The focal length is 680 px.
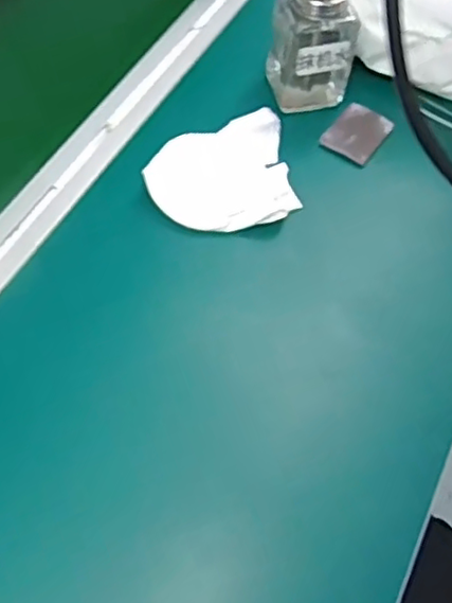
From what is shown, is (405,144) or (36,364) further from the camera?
(405,144)

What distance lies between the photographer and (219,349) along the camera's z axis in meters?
0.483

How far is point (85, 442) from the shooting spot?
1.485 feet

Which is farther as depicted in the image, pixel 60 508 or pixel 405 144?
pixel 405 144

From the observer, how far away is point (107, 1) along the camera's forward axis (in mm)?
1262

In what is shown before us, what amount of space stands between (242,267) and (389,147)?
5.98 inches

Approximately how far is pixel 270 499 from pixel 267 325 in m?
0.116

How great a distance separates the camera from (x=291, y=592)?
0.445 m

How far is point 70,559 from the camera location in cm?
42.4

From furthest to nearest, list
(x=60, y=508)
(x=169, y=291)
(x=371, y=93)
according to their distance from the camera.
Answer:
(x=371, y=93) > (x=169, y=291) > (x=60, y=508)

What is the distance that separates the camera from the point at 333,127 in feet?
1.754

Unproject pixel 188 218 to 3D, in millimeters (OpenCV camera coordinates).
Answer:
(-27, -59, 482)

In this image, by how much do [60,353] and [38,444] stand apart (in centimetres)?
6.2

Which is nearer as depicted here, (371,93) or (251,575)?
(251,575)

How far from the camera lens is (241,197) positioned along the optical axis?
485 mm

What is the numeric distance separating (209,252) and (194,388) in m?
0.097

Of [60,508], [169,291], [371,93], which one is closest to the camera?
[60,508]

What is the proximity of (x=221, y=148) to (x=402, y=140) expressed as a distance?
142 mm

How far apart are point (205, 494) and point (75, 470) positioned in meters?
0.087

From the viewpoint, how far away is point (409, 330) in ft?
1.500

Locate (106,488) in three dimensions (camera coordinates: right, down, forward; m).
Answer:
(-0.078, 0.121, 0.448)

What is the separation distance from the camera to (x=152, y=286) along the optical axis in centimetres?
48.8

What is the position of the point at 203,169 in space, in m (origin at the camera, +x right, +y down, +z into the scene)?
(-0.016, -0.097, 0.493)
